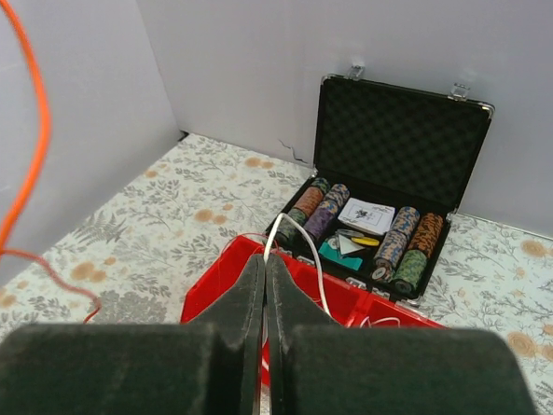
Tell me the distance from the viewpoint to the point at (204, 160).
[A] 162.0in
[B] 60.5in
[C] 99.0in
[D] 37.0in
[D] 37.0in
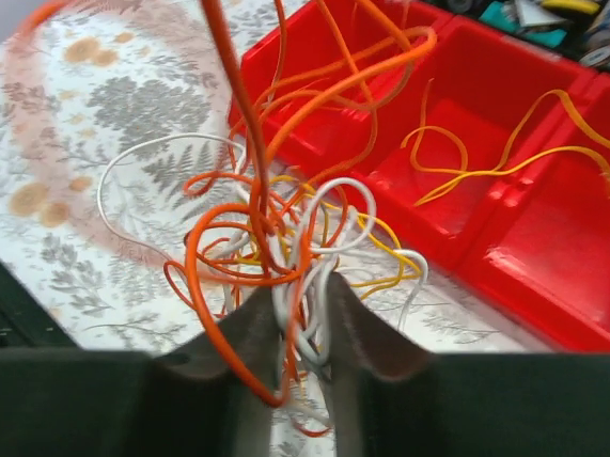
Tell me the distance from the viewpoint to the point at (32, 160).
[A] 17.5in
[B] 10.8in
[A] 17.5in
